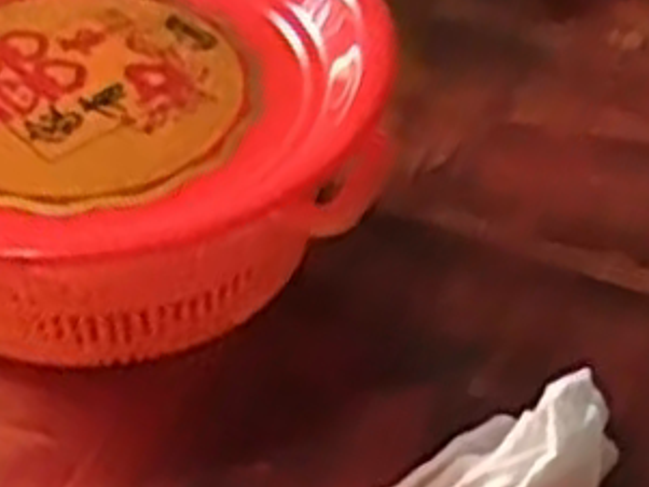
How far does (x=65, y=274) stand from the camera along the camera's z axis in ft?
1.894

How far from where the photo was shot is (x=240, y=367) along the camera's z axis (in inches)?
24.49

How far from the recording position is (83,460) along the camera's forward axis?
1.868ft

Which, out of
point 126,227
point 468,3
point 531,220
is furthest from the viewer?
point 468,3

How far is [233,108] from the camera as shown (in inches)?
24.80

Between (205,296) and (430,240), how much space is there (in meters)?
0.128

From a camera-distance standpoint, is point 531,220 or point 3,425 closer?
point 3,425

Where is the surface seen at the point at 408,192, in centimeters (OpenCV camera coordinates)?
(4.0, -2.4, 69.8)

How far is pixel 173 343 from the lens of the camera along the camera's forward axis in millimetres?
605

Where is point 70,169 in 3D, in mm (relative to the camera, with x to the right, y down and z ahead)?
(-102, -29, 602)

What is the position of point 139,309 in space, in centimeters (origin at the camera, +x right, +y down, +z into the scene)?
(-7.4, 2.7, 59.2)

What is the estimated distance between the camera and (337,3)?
65.1 cm

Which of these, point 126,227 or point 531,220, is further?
point 531,220

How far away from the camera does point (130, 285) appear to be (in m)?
0.583

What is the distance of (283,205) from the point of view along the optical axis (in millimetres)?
578

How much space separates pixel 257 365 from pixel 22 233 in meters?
0.114

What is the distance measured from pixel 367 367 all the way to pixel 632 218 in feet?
0.506

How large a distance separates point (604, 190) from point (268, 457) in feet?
0.750

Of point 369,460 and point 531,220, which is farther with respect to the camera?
point 531,220

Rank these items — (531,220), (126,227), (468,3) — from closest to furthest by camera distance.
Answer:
(126,227)
(531,220)
(468,3)

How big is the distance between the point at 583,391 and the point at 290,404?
13.6 cm

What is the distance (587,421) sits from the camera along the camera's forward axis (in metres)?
0.530

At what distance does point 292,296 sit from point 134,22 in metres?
0.144
